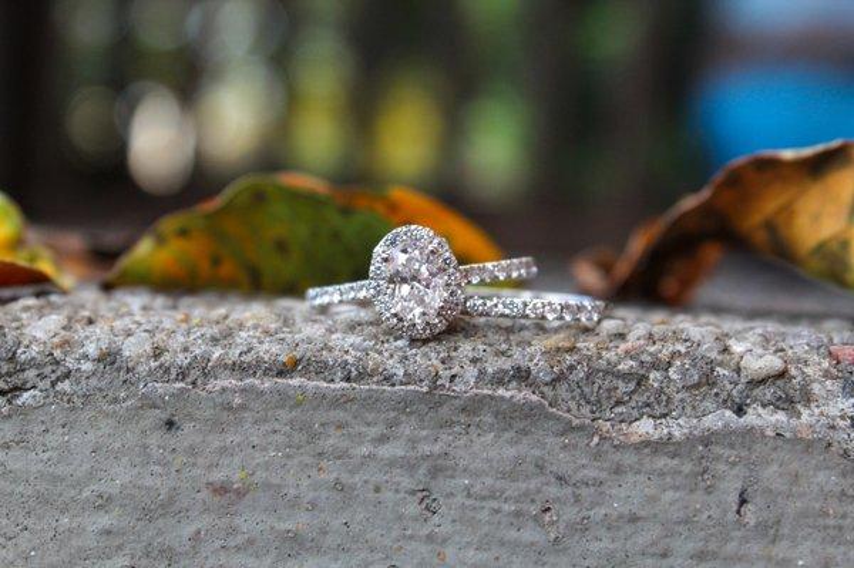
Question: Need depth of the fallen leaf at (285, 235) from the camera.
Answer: 14.3 cm

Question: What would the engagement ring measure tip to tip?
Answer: 2.3 cm

